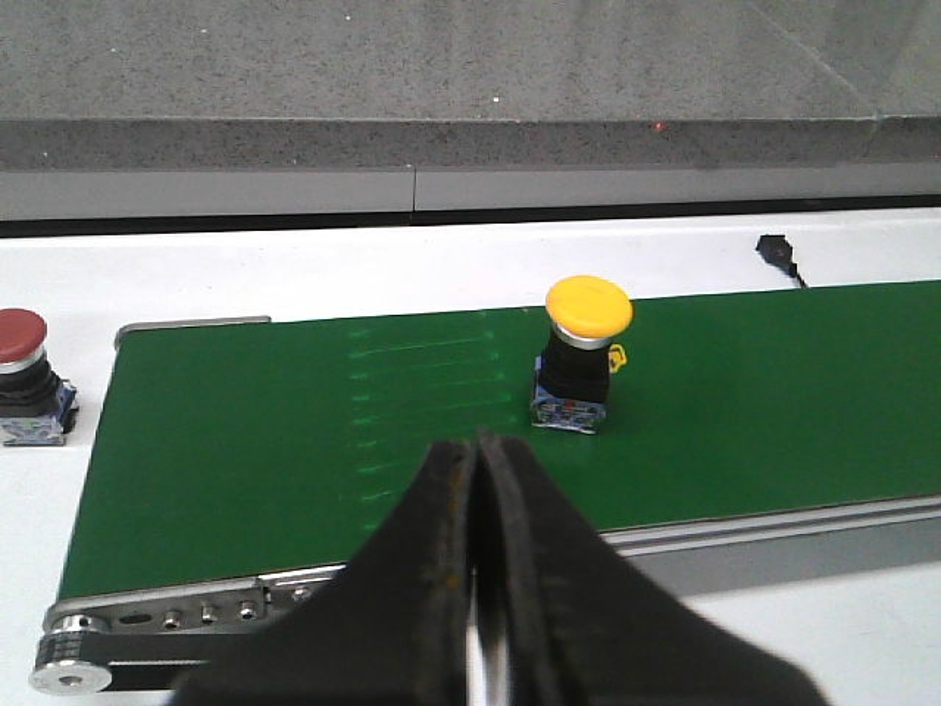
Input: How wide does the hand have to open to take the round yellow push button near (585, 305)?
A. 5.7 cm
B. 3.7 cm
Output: B.
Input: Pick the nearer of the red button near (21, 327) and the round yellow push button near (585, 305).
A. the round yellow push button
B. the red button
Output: A.
